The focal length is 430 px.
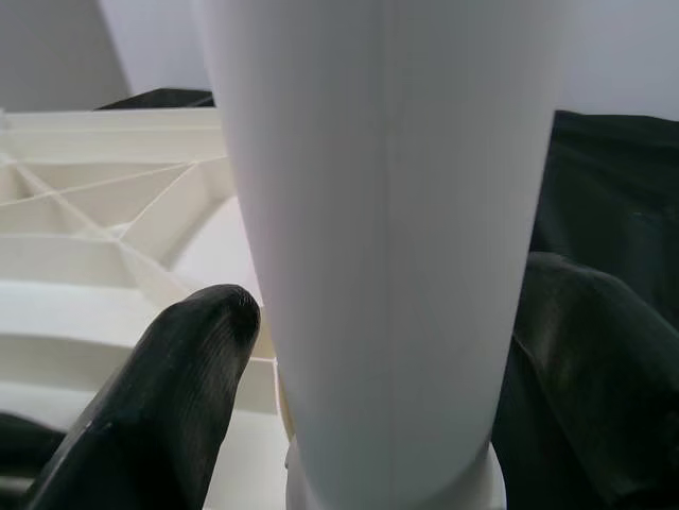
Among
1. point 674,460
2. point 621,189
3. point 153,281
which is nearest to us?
point 674,460

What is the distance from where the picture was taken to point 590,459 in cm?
6.6

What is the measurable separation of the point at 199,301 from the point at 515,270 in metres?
0.054

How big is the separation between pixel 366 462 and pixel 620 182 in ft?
1.154

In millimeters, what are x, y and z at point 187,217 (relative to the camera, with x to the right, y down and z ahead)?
(-104, -23, 290)

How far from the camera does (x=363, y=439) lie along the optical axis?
0.204 ft

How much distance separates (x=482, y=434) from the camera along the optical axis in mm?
68

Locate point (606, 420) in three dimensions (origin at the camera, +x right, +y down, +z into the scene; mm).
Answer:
(39, 25, 62)

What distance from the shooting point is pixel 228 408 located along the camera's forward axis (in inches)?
2.92

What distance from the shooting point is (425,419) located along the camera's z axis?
0.200 feet

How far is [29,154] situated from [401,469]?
0.437 meters

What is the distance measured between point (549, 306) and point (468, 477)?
0.105 feet

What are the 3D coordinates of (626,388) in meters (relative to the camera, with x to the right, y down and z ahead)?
(0.041, 0.020, 0.061)

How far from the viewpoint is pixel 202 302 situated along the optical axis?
7.8 cm

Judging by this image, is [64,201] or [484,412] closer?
[484,412]

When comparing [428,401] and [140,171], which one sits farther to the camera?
[140,171]

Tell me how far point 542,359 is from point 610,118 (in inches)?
14.56

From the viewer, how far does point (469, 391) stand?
0.061 metres

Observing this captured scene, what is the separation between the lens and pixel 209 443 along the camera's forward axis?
66mm

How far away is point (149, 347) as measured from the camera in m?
0.065

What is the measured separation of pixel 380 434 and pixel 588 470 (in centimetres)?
3.5

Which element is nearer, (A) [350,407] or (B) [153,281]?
(A) [350,407]

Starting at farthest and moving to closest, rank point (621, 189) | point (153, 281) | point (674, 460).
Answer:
point (621, 189)
point (153, 281)
point (674, 460)
